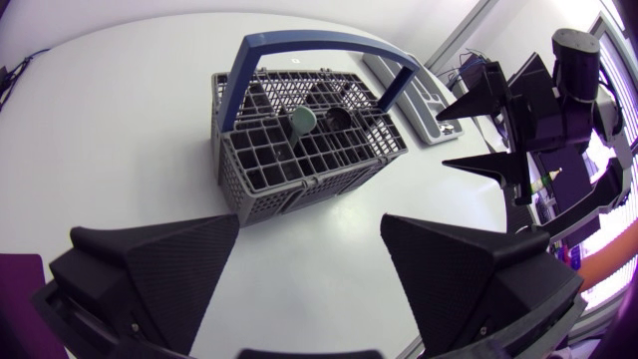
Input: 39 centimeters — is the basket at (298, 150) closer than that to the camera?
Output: yes
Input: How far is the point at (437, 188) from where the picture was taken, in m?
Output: 0.462 meters from the camera.
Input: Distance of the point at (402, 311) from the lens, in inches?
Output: It's roughly 11.1 inches from the lens.
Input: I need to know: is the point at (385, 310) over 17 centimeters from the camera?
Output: yes
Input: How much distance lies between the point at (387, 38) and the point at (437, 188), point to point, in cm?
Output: I get 83.5 centimeters.
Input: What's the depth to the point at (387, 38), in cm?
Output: About 94.8 centimeters.
